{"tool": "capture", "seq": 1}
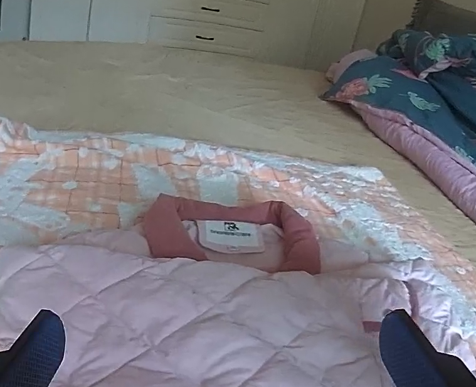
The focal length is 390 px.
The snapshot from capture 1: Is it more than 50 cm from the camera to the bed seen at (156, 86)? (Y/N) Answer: Y
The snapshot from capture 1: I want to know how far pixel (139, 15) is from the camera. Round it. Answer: around 232 cm
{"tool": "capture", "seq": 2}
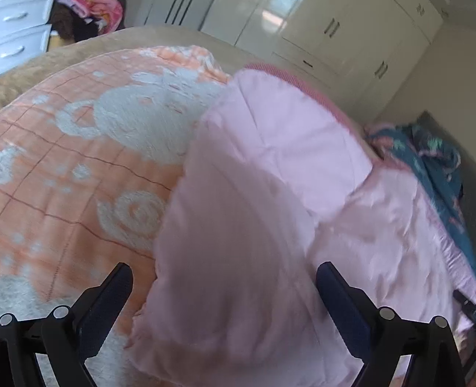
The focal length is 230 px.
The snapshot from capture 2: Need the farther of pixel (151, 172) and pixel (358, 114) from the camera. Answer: pixel (358, 114)
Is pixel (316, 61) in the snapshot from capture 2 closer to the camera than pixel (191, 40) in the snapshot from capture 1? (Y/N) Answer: Y
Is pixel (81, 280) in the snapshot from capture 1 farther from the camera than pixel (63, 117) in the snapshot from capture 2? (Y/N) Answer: Y
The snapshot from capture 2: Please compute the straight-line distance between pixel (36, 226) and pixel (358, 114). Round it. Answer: around 313 cm
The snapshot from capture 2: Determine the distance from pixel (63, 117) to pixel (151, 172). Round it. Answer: around 14 cm
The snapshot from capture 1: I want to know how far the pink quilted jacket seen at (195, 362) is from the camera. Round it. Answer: around 29 cm
